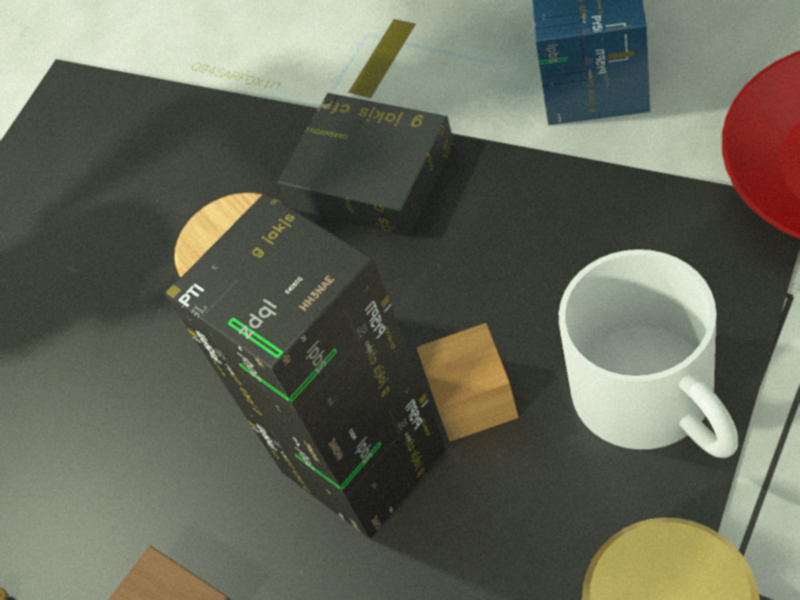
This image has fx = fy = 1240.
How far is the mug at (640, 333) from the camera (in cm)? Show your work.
True span ≈ 11.0 cm
Edge pixels: (626, 251), (659, 446)
Span in pixels = √((659 - 626)² + (446 - 251)²) = 198 px
Distance from the camera = focal length × true span / span in pixels = 1240 × 11.0 / 198 = 68.9 cm
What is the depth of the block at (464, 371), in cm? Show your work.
True span ≈ 5.7 cm
Edge pixels: (452, 335), (484, 428)
Span in pixels = √((484 - 452)² + (428 - 335)²) = 98 px
Distance from the camera = focal length × true span / span in pixels = 1240 × 5.7 / 98 = 72.1 cm
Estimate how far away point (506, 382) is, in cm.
67.6
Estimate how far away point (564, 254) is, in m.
0.763
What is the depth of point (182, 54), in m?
0.930
